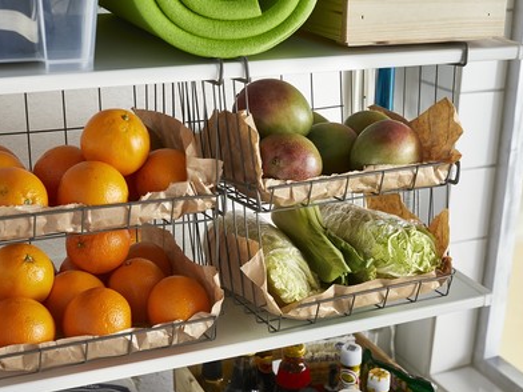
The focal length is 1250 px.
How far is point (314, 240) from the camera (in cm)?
162.8
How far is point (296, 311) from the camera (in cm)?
154.4
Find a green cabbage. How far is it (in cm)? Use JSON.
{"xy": [383, 239], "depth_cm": 161.5}
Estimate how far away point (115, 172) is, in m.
1.46
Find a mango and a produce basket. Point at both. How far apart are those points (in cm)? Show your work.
Mango: at (386, 146), depth: about 156.4 cm
Produce basket: at (334, 186), depth: about 152.4 cm
Gap in the image plane: about 8.4 cm
Depth gap = 156.4 - 152.4 = 4.0 cm
Straight-line distance = sqrt(gap in the image plane^2 + depth gap^2) = sqrt(8.4^2 + 4.0^2) = 9.3 cm
